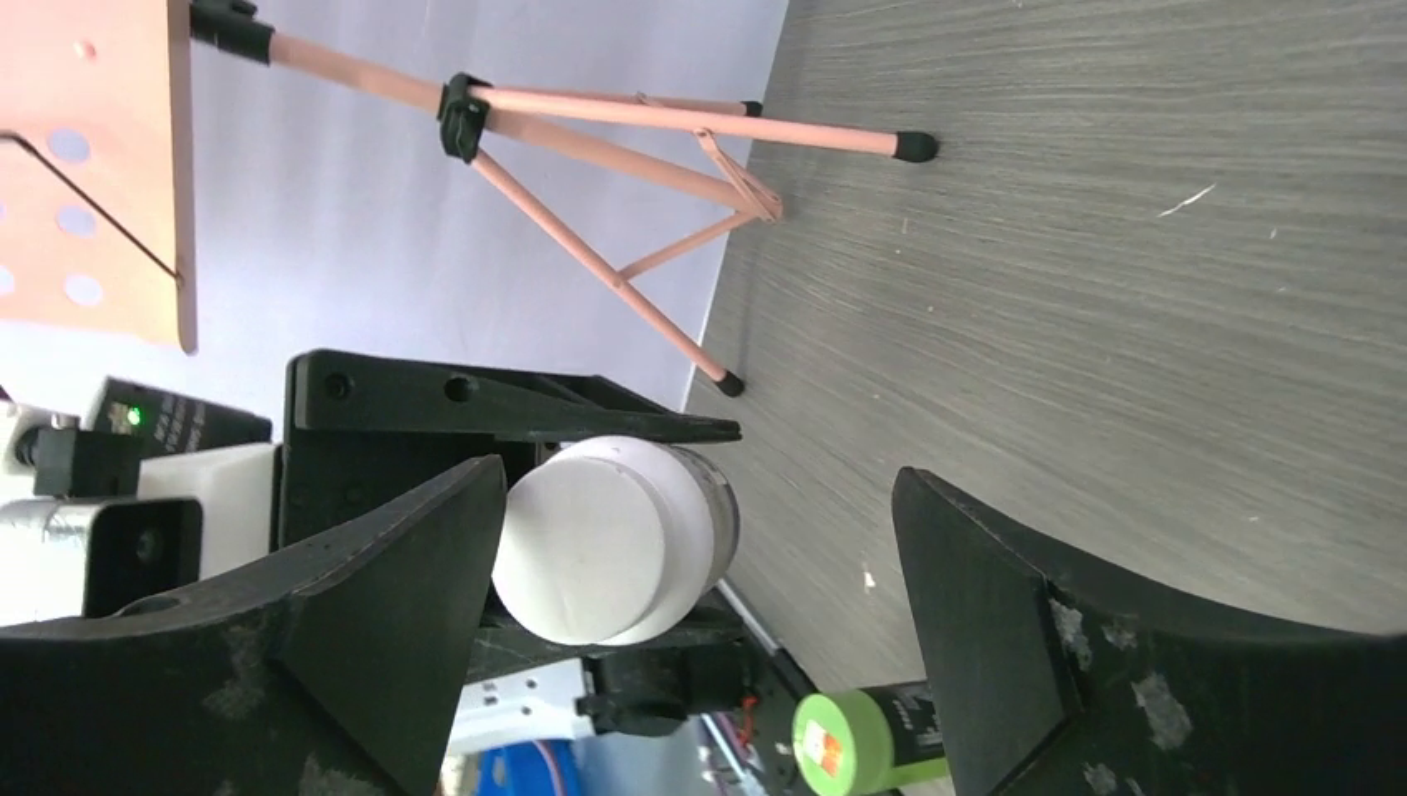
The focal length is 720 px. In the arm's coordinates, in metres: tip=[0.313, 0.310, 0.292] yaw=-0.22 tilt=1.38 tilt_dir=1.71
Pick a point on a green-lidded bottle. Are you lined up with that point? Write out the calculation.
Green-lidded bottle: pixel (866, 737)
Going straight down, the gripper lands at: (692, 481)
Offset right in the picture ≈ -0.162 m, ignoring height (the point only appears right of the landing spot because of the viewpoint)
Offset up in the picture ≈ -0.084 m
Picture right, in the arm's axes = (cos(yaw), sin(yaw)) = (cos(-0.22), sin(-0.22)) = (0.976, -0.218)
Picture up, in the arm's axes = (-sin(yaw), cos(yaw)) = (0.218, 0.976)
Move = offset right × picture right + offset up × picture up = -0.162 × (0.976, -0.218) + (-0.084) × (0.218, 0.976) = (-0.176, -0.047) m
New position = tip + move = (0.313, 0.310) + (-0.176, -0.047) = (0.137, 0.263) m
Distance to move = √((-0.176)² + (-0.047)²) = 0.182 m
Lined up (within 0.02 m)? 0.182 ≥ 0.02, so no
